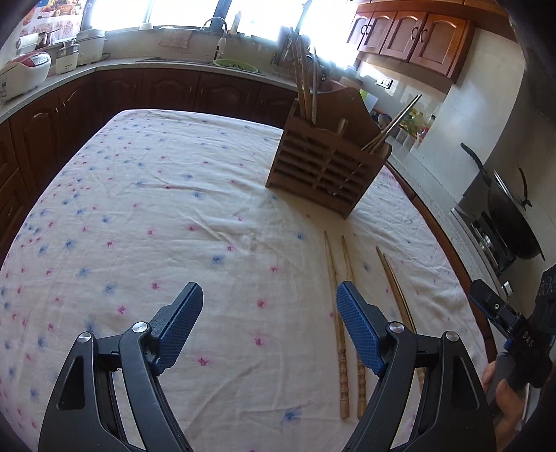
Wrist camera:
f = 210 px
I need to know: is the flowered tablecloth @ (139, 209) over 40 centimetres from the camera? Write 1 for yes and 0 for no. 0
Is the spot at (390, 106) out past 70 centimetres from the camera? Write 1 for yes and 0 for no. 1
What's the camera depth reading for the spot at (96, 196)? (in cm) Leave out the unit. 20.6
Distance of the spot at (306, 295) from the lens? (in cm) Leave out the unit. 21.2
